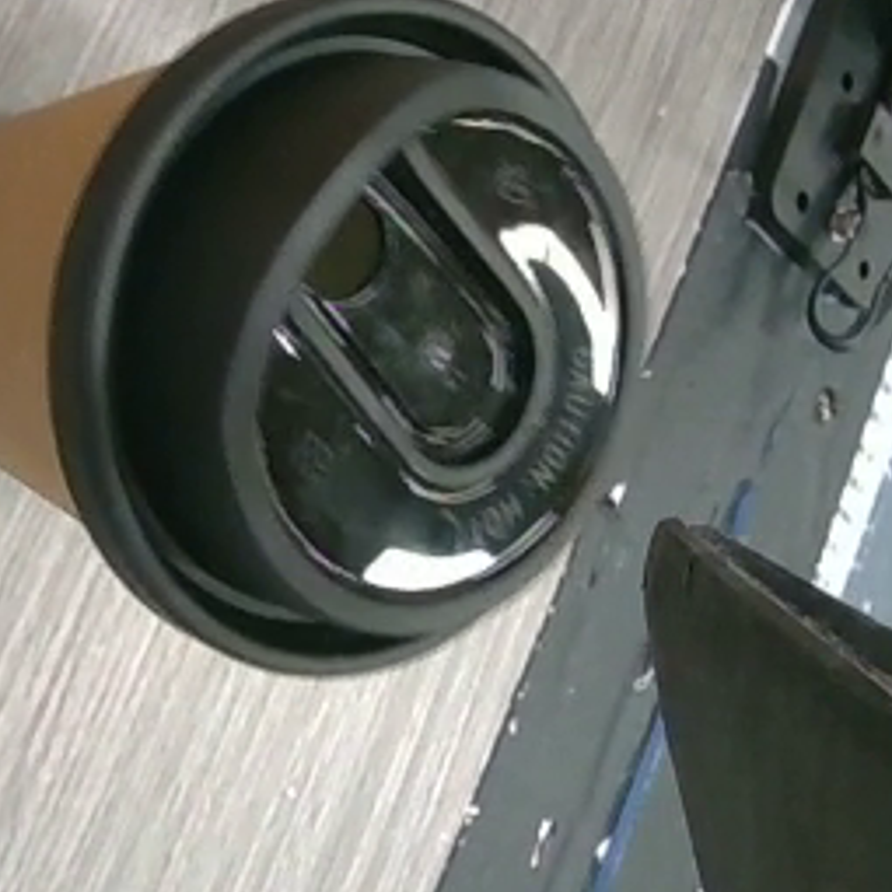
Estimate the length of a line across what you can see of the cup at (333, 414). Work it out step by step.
True size ~ 7.7 cm
Edge pixels: (160, 68), (443, 634)
Size in the image = sqrt((443 - 160)**2 + (634 - 68)**2) = 633 px
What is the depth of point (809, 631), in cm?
10.6
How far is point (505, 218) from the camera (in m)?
0.171
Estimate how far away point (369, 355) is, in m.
0.162
